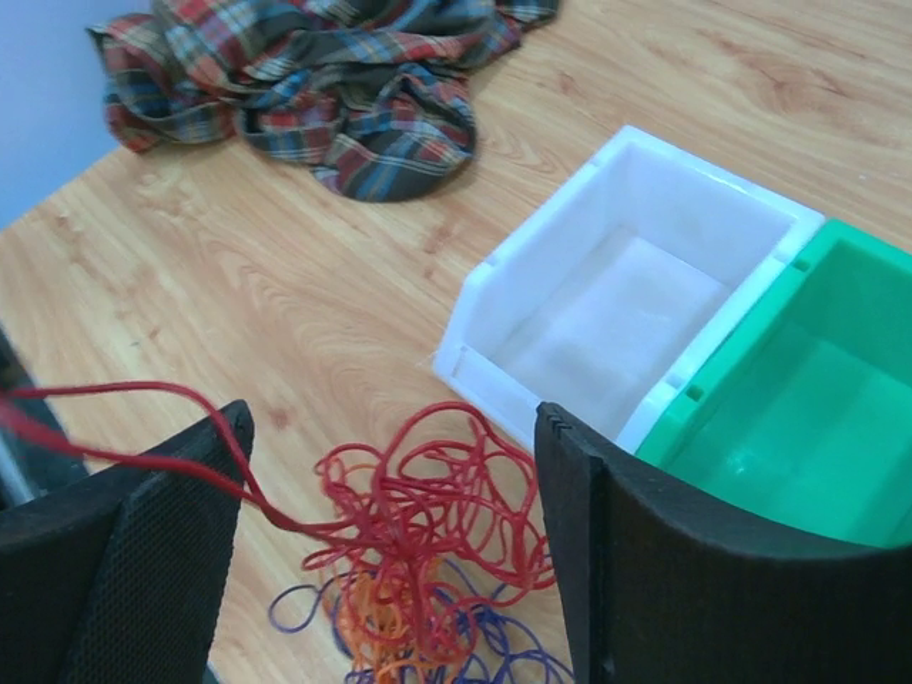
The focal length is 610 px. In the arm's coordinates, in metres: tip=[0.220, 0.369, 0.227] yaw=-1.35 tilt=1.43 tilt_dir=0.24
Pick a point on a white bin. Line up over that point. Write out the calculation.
White bin: at (603, 302)
Where the gripper would land: (479, 583)
Offset right in the picture ~ 0.089 m
Offset up in the picture ~ 0.165 m
Picture right, in the arm's axes = (cos(yaw), sin(yaw)) = (cos(-1.35), sin(-1.35)) = (0.219, -0.976)
Picture up, in the arm's axes = (-sin(yaw), cos(yaw)) = (0.976, 0.219)
Move = offset right * picture right + offset up * picture up = 0.089 * (0.219, -0.976) + 0.165 * (0.976, 0.219) = (0.181, -0.051) m
Target = tip + move = (0.220, 0.369) + (0.181, -0.051) = (0.401, 0.318) m
Length of the move = sqrt(0.181**2 + (-0.051)**2) = 0.188 m
Lined up before moving (within 0.02 m)? 0.188 >= 0.02, so no
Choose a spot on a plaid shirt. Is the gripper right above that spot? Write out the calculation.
Plaid shirt: at (329, 77)
Where the gripper would land: (479, 583)
Offset right in the picture ~ -0.087 m
Offset up in the picture ~ 0.351 m
Picture right, in the arm's axes = (cos(yaw), sin(yaw)) = (cos(-1.35), sin(-1.35)) = (0.219, -0.976)
Picture up, in the arm's axes = (-sin(yaw), cos(yaw)) = (0.976, 0.219)
Move = offset right * picture right + offset up * picture up = -0.087 * (0.219, -0.976) + 0.351 * (0.976, 0.219) = (0.324, 0.162) m
Target = tip + move = (0.220, 0.369) + (0.324, 0.162) = (0.544, 0.531) m
Length of the move = sqrt(0.324**2 + 0.162**2) = 0.362 m
Lined up (within 0.02 m)? 0.362 >= 0.02, so no
